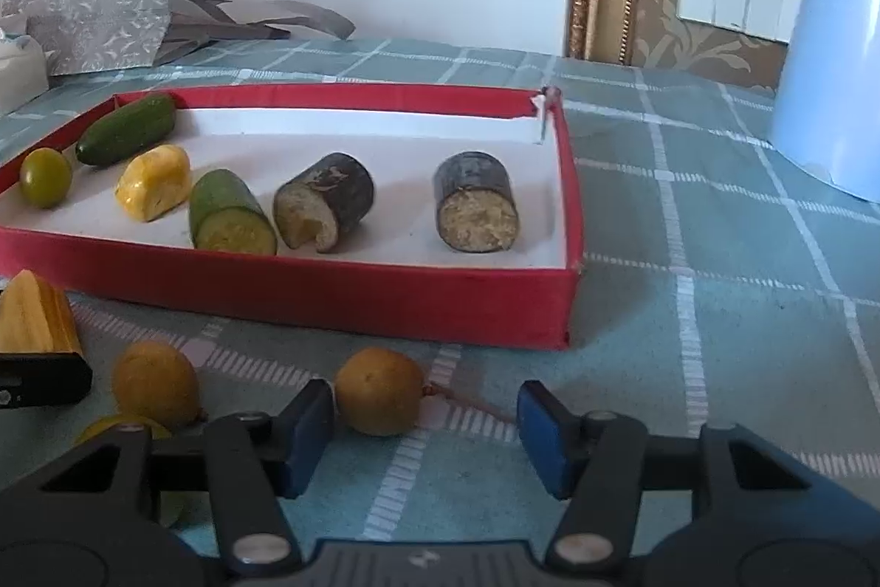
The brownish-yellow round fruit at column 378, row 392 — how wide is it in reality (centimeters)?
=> Somewhere near 3 cm.
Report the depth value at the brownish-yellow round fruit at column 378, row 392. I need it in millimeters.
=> The camera is 151 mm from the brownish-yellow round fruit at column 378, row 392.
